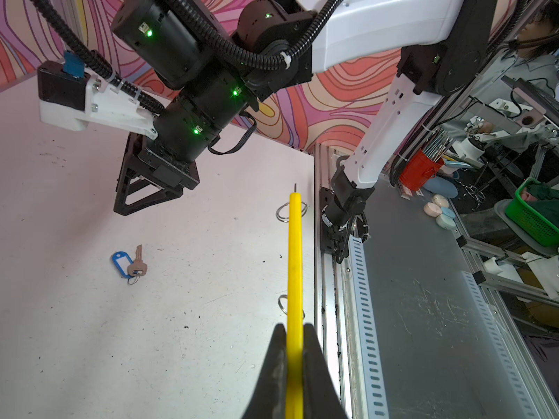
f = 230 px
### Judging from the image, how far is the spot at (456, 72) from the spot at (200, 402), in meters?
Approximately 0.536 meters

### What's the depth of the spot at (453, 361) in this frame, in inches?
Approximately 18.6 inches

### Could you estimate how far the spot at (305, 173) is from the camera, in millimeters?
Approximately 684 millimeters

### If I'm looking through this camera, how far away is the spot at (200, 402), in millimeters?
Approximately 320 millimeters

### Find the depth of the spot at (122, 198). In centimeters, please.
Approximately 28.4 centimeters

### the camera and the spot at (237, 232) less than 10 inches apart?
No

